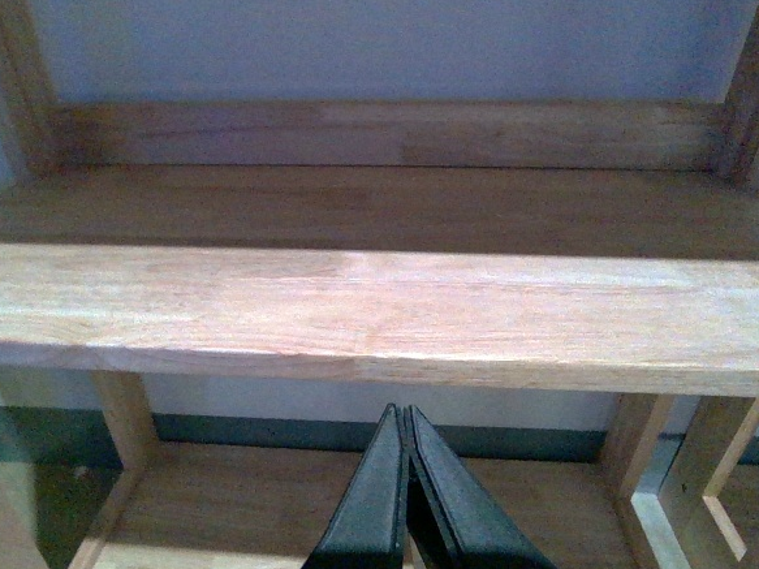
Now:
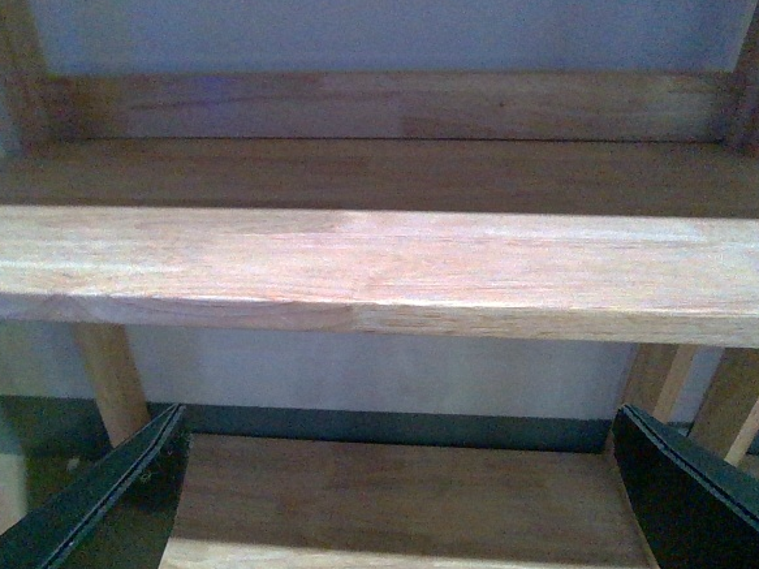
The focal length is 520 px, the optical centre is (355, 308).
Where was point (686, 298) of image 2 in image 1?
[667, 351]
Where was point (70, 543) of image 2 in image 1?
on the gripper
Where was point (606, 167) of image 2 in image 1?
[598, 200]
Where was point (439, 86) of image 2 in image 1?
[437, 117]
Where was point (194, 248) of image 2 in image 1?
[203, 293]
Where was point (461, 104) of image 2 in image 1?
[459, 134]
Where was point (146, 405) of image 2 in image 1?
[152, 417]
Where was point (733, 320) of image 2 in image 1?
[710, 374]
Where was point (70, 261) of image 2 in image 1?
[86, 308]
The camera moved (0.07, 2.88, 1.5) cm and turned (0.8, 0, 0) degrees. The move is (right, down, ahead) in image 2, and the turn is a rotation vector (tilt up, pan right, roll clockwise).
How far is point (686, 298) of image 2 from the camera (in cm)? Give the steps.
Match in image 1: (667, 351)
Lens distortion: small
Without the rotation = (667, 351) rotated by (-0.8, 0, 0) degrees = (667, 358)
Disparity in y = 358 - 298 = 60 px
Pixels from centre = 358 - 308 = 50 px
Depth = (focal length × move down - pixels from centre × move ahead) / disparity = (520 × 2.88 - 50 × 1.5) / 60 = (1497.6 - 75) / 60 = 1422.6 / 60 = 23.7 cm
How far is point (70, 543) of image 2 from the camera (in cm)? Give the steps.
Match in image 1: it moves with the camera, so can't triangulate
Depth ≈ 6.7 cm
